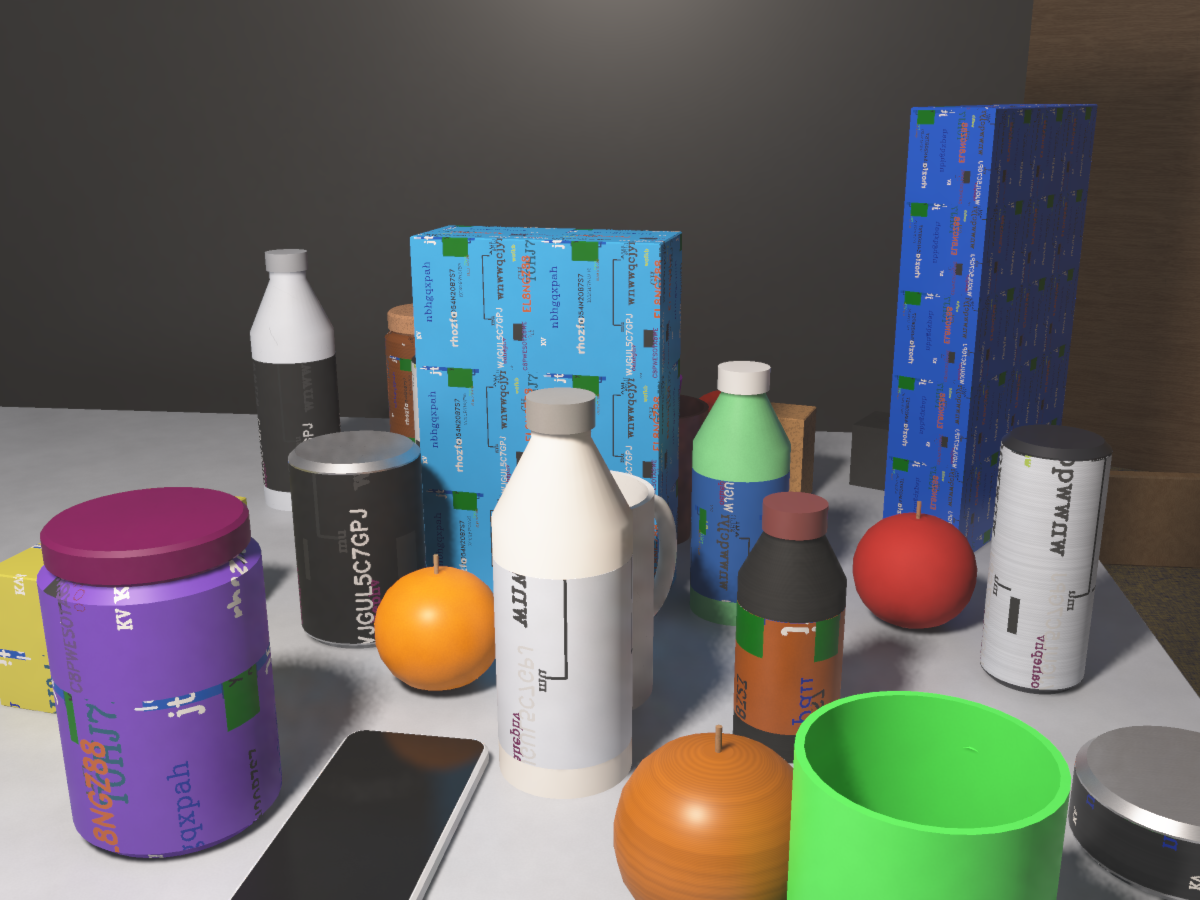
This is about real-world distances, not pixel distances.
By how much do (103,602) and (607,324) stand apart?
1.048ft

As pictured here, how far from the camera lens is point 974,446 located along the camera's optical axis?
77.6cm

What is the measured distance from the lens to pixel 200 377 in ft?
4.281

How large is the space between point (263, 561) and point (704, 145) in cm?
61.8

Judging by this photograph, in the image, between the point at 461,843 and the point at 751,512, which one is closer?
the point at 461,843

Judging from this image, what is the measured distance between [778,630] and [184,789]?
0.262 metres

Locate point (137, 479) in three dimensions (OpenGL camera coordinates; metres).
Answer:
(-0.378, -0.024, -0.972)

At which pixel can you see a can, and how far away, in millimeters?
(1044, 557), 598 millimeters

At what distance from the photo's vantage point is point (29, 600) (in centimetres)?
58.9

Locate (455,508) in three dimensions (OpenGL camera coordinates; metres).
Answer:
(-0.089, -0.036, -0.732)

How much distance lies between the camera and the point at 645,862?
42.1cm

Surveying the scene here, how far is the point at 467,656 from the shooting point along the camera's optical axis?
23.77 inches

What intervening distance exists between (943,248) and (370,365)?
0.705m

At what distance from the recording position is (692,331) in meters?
1.223

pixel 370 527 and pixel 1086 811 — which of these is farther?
pixel 370 527

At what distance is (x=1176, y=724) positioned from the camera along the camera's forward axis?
593mm

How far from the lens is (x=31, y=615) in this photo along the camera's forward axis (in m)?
0.591
